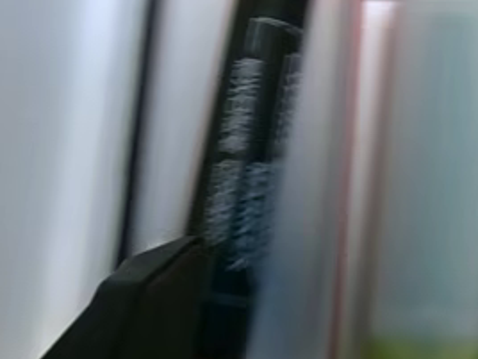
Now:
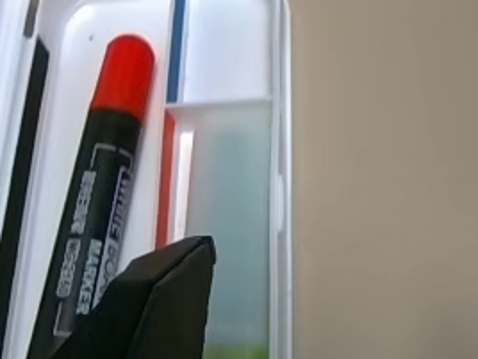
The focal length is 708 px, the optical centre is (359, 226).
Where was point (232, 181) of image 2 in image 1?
[449, 88]
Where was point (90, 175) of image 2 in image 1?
[252, 66]
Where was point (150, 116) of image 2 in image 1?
out of view
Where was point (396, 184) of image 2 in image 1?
out of view
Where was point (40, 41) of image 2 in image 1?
out of view
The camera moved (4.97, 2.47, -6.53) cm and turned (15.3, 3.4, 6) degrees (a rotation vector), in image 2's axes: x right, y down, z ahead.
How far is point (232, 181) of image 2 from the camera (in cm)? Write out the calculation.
Match in image 1: (449, 88)
Lens distortion: small
Corrected for the turn = (449, 88) rotated by (-15.3, -3.4, -6) degrees = (400, 273)
Disparity in x = 400 − 232 = 168 px
Pixels from centre = 400 − 359 = 41 px
Depth = (focal length × move right − pixels from centre × move ahead) / disparity = (708 × 4.97 − 41 × (-6.53)) / 168 = (3518.76 − (-267.73)) / 168 = 3786.49 / 168 = 22.5 cm
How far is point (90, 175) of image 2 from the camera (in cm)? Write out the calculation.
Match in image 1: (252, 66)
Lens distortion: small
Corrected for the turn = (252, 66) rotated by (-15.3, -3.4, -6) degrees = (205, 271)
Disparity in x = 205 − 90 = 115 px
Pixels from centre = 205 − 359 = -154 px
Depth = (focal length × move right − pixels from centre × move ahead) / disparity = (708 × 4.97 − (-154) × (-6.53)) / 115 = (3518.76 − 1005.62) / 115 = 2513.14 / 115 = 21.9 cm
